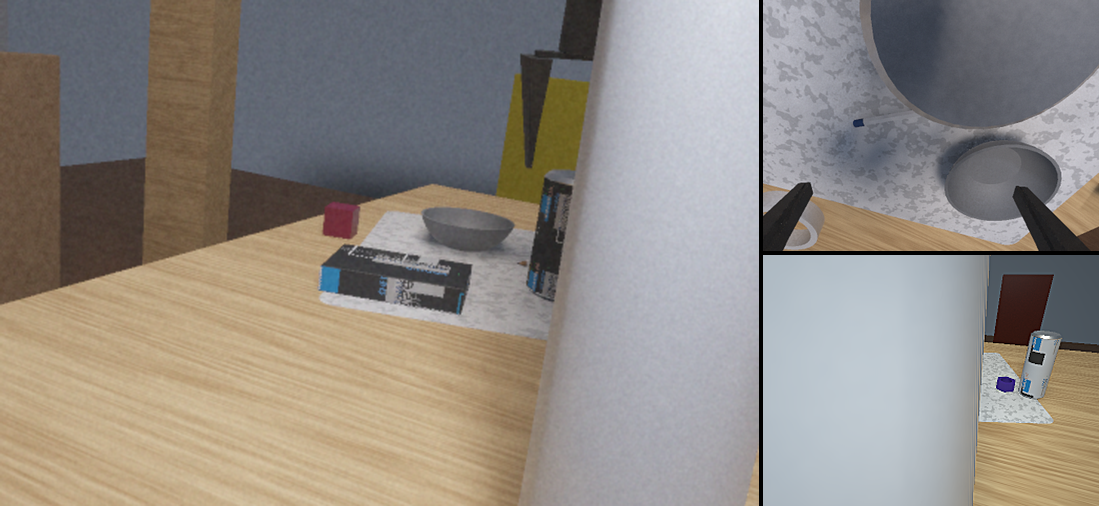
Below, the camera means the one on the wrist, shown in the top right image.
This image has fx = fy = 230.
How much farther the bowl at (998, 178) is than the can at (995, 15) from the camera: 18.7 cm.
By my estimate, the pencil at (884, 118) is 20.0 cm from the camera.
The Euclidean distance from the spot at (1007, 152) to the can at (995, 15) measures 18.4 cm.
